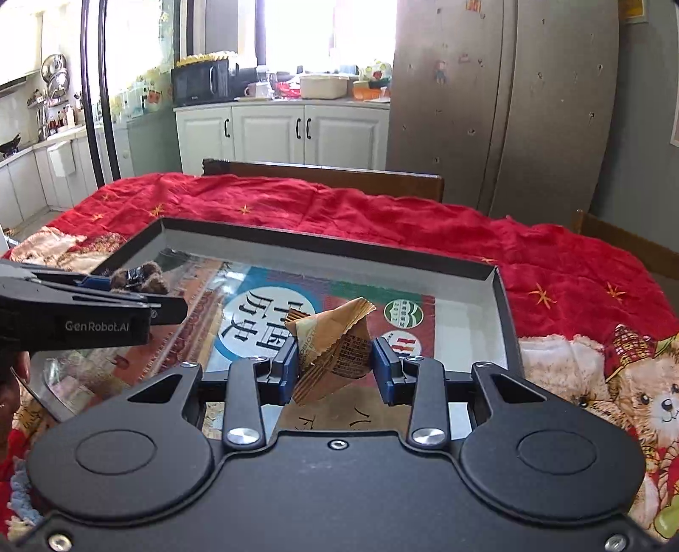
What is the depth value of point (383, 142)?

About 1.491 m

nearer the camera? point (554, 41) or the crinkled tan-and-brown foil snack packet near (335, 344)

The crinkled tan-and-brown foil snack packet near (335, 344)

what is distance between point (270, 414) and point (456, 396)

About 0.118 m

